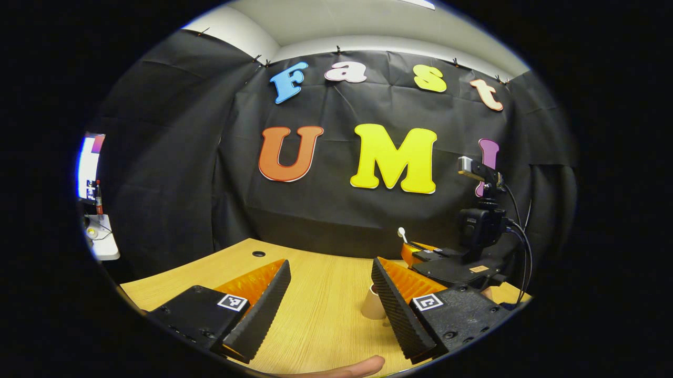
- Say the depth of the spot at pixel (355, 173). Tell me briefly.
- About 0.640 metres from the camera.
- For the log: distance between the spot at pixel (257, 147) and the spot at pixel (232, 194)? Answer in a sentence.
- They're about 0.272 metres apart.
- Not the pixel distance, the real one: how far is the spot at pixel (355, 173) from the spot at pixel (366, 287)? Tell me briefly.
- Close to 0.461 metres.
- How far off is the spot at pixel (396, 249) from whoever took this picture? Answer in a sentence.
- It's about 0.614 metres away.
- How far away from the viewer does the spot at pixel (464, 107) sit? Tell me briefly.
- Approximately 0.543 metres.
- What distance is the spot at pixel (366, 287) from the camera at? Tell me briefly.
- About 0.423 metres from the camera.
